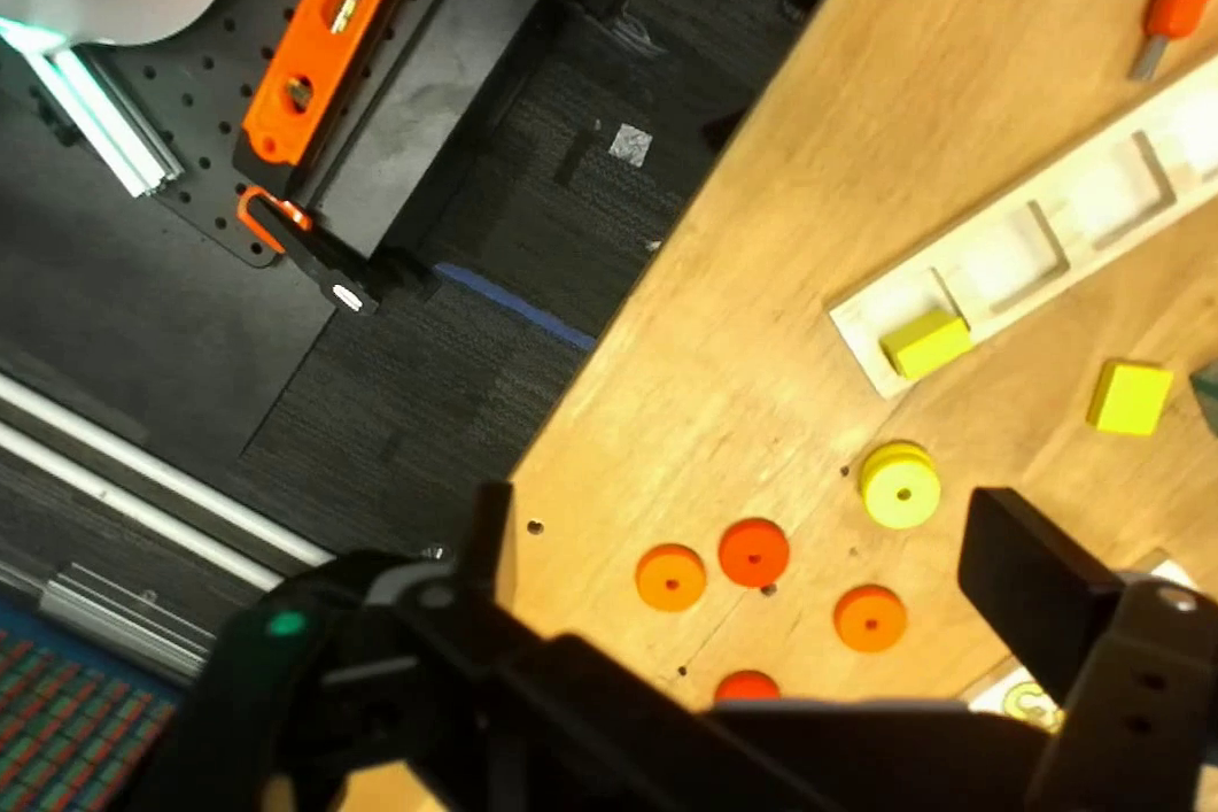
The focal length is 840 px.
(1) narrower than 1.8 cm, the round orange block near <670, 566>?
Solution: No
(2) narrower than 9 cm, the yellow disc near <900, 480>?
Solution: Yes
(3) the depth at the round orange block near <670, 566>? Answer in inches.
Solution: 17.7
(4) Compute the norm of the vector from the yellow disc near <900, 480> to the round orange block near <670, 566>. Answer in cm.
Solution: 12.5
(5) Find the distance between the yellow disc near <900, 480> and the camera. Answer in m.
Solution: 0.416
